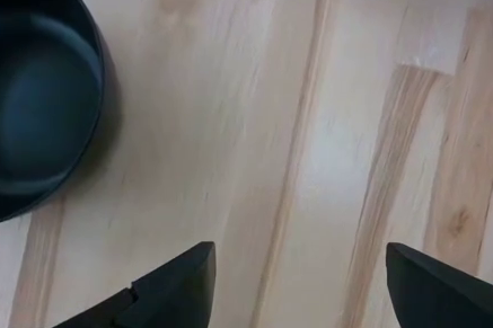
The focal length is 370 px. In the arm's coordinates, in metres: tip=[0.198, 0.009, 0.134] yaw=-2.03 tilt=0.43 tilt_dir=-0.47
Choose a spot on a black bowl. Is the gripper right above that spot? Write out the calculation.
Black bowl: at (0, 100)
Going straight down, the gripper lands at: (281, 238)
Error right in the picture ≈ -0.207 m
Error up in the picture ≈ 0.101 m
Picture right, in the arm's axes = (cos(yaw), sin(yaw)) = (cos(-2.03), sin(-2.03)) = (-0.443, -0.896)
Picture up, in the arm's axes = (-sin(yaw), cos(yaw)) = (0.896, -0.443)
Move = error right · picture right + error up · picture up = -0.207 · (-0.443, -0.896) + 0.101 · (0.896, -0.443) = (0.182, 0.141) m
Goal = tip + move = (0.198, 0.009) + (0.182, 0.141) = (0.380, 0.150) m
Length of the move = √(0.182² + 0.141²) = 0.230 m
Lined up (within 0.02 m)? 0.230 ≥ 0.02, so no
